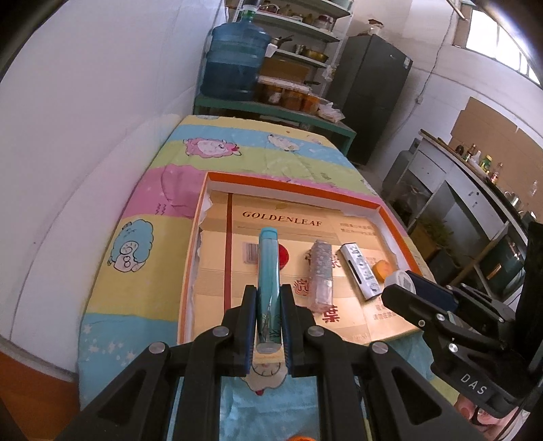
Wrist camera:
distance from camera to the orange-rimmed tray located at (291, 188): 11.7 inches
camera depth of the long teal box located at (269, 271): 4.8 inches
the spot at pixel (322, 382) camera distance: 2.2 inches
